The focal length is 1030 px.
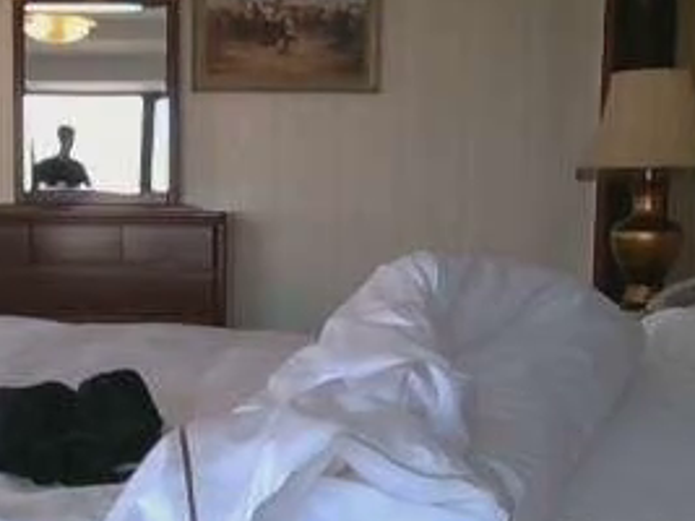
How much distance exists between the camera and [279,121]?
441.8cm

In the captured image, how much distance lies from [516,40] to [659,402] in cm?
287.7

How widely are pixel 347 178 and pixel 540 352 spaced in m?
3.128

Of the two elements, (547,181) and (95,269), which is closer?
(95,269)

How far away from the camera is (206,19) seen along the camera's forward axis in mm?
4366

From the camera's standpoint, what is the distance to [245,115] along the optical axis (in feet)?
14.458

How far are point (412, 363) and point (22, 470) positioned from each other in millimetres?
487

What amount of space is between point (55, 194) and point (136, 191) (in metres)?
0.346

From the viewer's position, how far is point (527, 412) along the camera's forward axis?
1.192 m

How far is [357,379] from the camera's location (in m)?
0.919

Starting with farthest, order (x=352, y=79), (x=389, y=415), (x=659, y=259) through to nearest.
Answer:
(x=352, y=79), (x=659, y=259), (x=389, y=415)

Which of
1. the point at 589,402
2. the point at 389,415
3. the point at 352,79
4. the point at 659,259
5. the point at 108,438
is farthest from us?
the point at 352,79

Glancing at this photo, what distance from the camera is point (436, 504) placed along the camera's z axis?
30.66 inches

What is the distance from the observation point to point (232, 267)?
443.4 cm

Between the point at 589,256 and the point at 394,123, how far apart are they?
3.336 ft

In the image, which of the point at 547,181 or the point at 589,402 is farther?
the point at 547,181

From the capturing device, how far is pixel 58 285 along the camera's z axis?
12.842ft

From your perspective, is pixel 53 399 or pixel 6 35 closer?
pixel 53 399

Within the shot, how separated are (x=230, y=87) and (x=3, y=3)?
1023mm

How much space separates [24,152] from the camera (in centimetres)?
429.8

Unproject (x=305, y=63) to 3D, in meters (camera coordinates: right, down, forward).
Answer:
(-0.182, -0.829, 4.406)

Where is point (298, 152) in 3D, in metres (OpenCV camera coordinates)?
(-0.217, -0.459, 4.429)

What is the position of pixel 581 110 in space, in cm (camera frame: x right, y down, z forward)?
(98.7, -63.1, 448.6)
